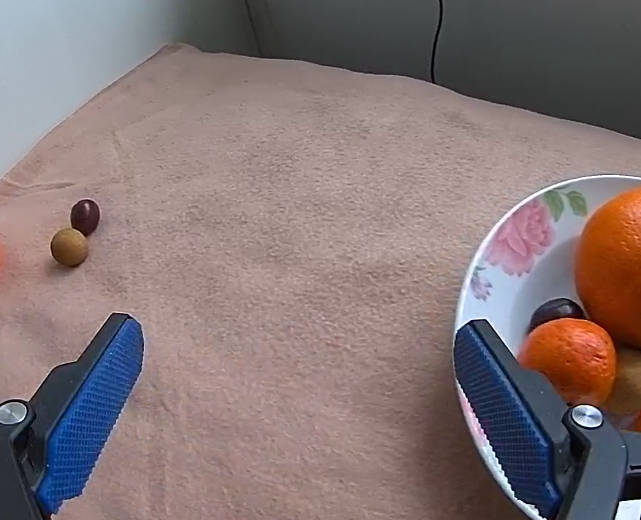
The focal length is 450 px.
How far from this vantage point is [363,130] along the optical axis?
288 millimetres

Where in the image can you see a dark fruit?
(553,312)

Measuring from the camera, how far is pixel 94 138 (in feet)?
1.146

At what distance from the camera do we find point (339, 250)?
237 millimetres

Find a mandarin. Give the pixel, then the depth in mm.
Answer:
(569,362), 133 mm

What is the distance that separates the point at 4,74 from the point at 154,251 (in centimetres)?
23.0

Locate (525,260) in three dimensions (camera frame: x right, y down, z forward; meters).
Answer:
(0.093, 0.002, 0.189)

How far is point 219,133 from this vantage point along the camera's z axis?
0.318 metres

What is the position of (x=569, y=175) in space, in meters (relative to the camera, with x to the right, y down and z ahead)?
(0.150, -0.046, 0.238)

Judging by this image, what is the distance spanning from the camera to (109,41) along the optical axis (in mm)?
375

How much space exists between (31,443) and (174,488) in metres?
0.124

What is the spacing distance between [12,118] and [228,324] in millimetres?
291

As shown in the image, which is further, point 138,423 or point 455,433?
point 138,423

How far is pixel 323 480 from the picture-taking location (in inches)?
6.52

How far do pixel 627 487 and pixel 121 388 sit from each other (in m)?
0.112

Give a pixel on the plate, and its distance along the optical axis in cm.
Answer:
[501,225], 18.9 cm

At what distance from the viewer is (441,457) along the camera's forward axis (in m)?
0.164

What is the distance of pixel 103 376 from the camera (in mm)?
88

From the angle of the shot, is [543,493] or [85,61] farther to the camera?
[85,61]

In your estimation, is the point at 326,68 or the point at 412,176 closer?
the point at 412,176
